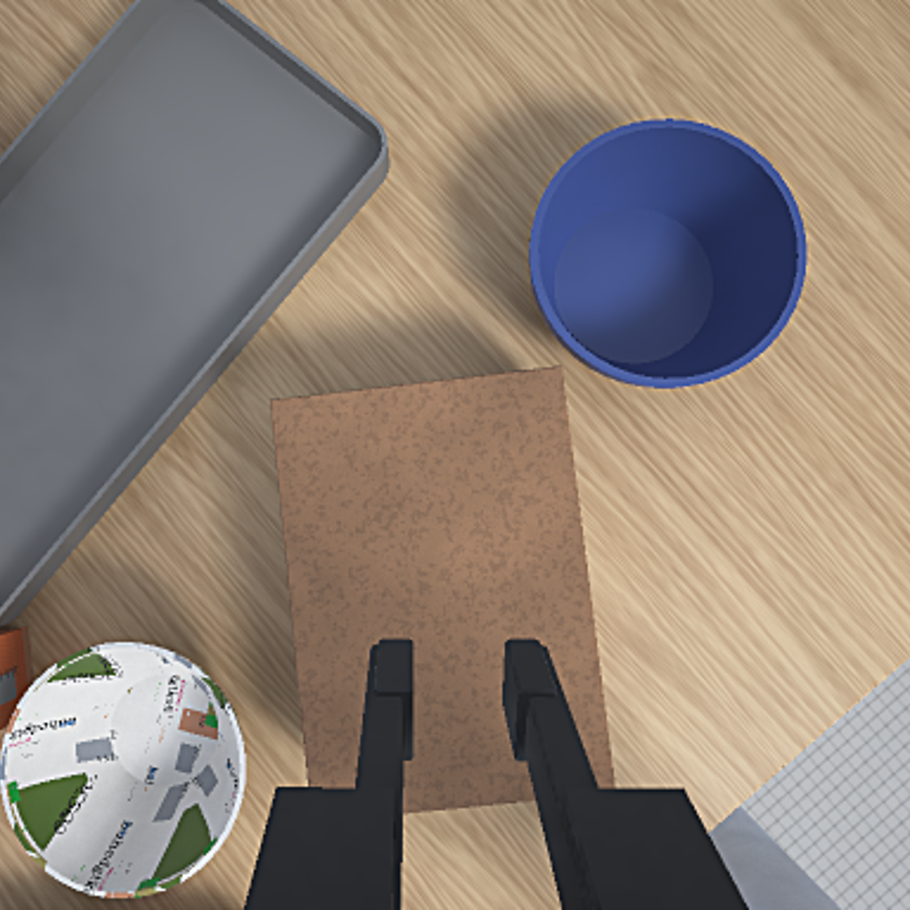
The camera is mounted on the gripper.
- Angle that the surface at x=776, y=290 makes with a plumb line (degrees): 12 degrees
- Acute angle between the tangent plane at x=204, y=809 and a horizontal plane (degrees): 58 degrees
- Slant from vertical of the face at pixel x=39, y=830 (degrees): 22 degrees
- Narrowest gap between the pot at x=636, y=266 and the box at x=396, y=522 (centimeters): 1.0 cm
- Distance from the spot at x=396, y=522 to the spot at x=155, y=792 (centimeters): 20.9 cm
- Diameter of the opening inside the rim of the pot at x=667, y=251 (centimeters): 12.5 cm
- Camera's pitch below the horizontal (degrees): 86 degrees
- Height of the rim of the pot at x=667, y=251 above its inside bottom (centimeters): 5.0 cm
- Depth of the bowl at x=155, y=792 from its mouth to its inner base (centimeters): 4.7 cm
